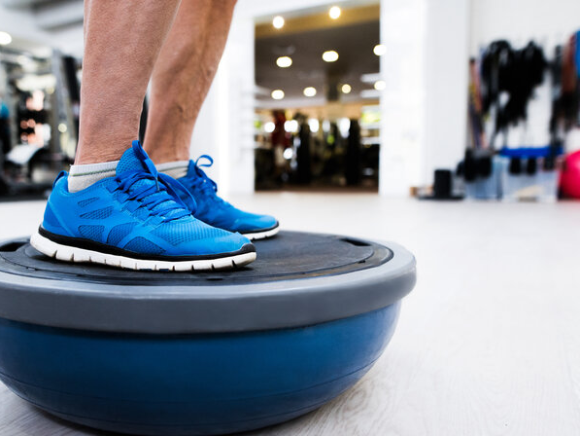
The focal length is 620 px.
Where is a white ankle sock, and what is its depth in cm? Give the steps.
Pixel: (89, 174)
Edges: (68, 182), (119, 161)
Size in pixels = √((119 − 68)² + (182 − 161)²) = 55 px
True size ≈ 9.0 cm
Depth = focal length × true size / size in pixels = 620 × 9.0 / 55 = 101.5 cm
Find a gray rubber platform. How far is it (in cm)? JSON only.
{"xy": [187, 297], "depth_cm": 74.7}
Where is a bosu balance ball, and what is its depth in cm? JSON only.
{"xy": [185, 333], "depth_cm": 76.0}
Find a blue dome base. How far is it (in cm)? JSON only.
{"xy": [182, 372], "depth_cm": 77.3}
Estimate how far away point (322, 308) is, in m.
0.789
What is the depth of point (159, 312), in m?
0.748
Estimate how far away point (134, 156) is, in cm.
102.0
